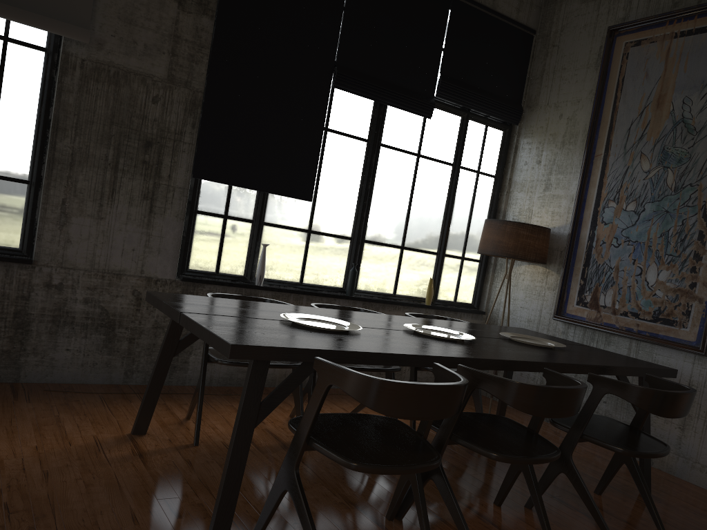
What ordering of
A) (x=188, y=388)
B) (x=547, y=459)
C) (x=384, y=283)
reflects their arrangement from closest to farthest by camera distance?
(x=547, y=459) → (x=188, y=388) → (x=384, y=283)

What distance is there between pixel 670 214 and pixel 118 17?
5.08 meters

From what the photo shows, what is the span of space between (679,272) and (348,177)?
3262 mm

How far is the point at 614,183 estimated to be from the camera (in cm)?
615

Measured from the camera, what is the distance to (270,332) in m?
3.28

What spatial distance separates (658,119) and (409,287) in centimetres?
300

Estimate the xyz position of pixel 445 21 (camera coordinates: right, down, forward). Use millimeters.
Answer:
(994, -2846, 6602)

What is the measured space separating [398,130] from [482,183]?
4.50 feet

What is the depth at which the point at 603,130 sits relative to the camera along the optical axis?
20.8 ft

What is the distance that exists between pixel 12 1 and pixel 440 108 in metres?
4.19

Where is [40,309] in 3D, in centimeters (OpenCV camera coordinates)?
(-252, 20, 492)

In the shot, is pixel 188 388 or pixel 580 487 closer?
pixel 580 487

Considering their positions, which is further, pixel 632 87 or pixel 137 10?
pixel 632 87

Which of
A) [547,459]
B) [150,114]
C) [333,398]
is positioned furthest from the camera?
[333,398]

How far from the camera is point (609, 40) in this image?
6325 millimetres

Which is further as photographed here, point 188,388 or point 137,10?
point 188,388

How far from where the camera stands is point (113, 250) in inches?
203

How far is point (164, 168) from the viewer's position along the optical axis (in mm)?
5269

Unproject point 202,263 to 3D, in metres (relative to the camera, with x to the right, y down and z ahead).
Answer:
(-1.40, -0.20, 5.67)

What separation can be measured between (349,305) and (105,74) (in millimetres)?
3132

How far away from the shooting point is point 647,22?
19.7 ft

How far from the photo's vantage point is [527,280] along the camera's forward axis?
7046mm

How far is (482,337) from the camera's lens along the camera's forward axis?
4.75 metres
